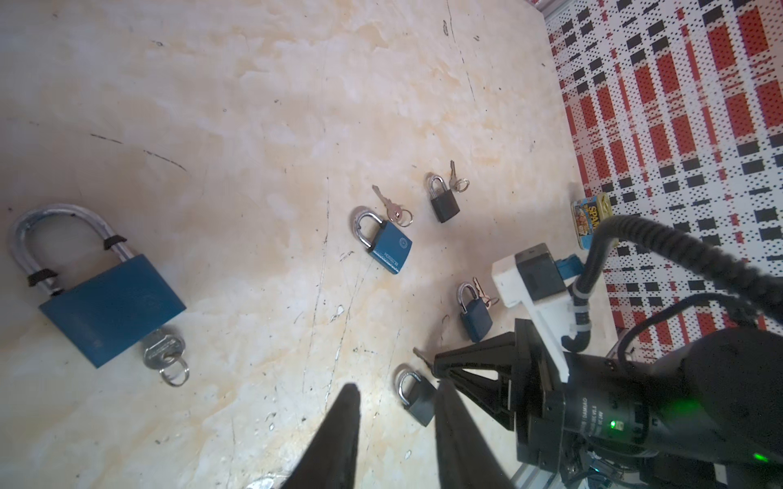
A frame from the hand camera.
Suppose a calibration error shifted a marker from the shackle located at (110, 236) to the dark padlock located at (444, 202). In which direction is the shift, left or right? right
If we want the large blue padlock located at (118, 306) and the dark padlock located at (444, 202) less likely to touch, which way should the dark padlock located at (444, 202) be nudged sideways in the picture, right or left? right
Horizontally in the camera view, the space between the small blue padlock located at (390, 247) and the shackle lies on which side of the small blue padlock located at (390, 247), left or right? left
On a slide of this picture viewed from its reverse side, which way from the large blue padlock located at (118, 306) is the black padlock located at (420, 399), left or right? left
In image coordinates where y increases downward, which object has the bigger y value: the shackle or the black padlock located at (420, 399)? the black padlock
